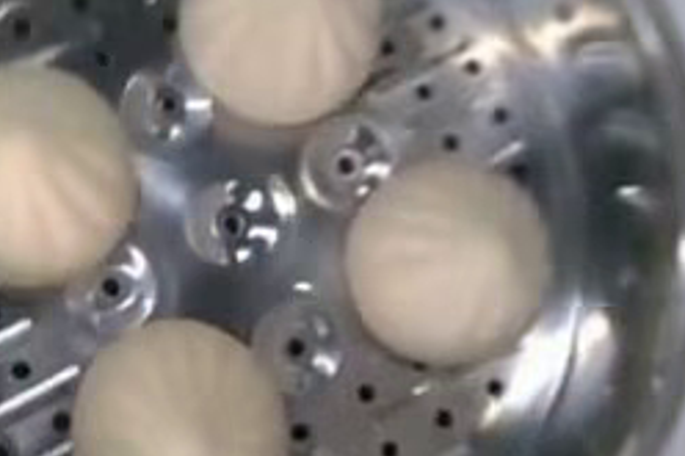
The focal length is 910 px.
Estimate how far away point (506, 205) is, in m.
0.314
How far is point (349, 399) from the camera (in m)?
0.342
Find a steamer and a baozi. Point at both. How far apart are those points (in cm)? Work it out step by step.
Steamer: at (642, 136), depth ≈ 31.0 cm
Baozi: at (180, 426), depth ≈ 28.2 cm
Difference across the image ≈ 18.3 cm
Depth difference = 31.0 − 28.2 = 2.8 cm
Distance = √(difference across the image² + depth difference²) = √(18.3² + 2.8²) = 18.5 cm
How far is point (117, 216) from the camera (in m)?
0.308
